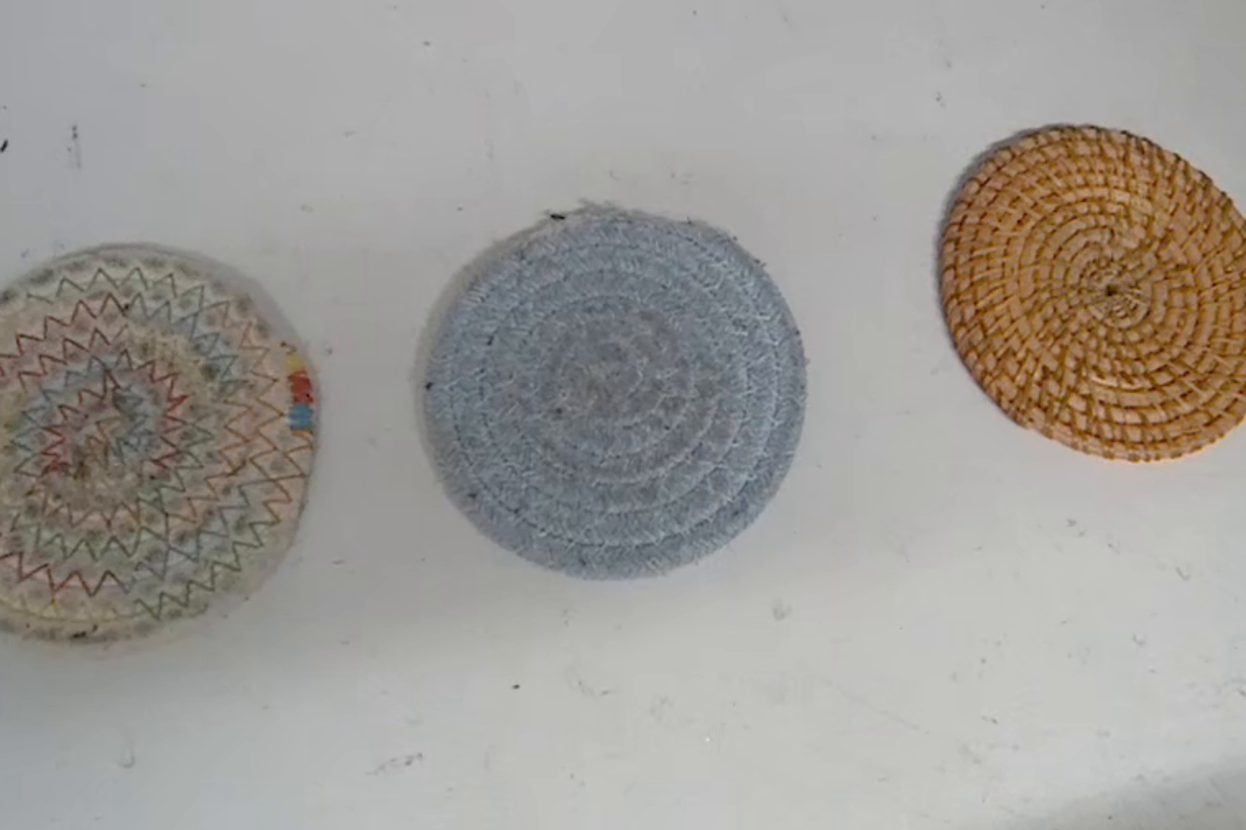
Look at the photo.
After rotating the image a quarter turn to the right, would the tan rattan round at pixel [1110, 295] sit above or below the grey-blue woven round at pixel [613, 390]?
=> below
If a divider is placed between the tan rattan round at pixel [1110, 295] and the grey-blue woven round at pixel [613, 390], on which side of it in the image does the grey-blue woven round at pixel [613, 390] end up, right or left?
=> left
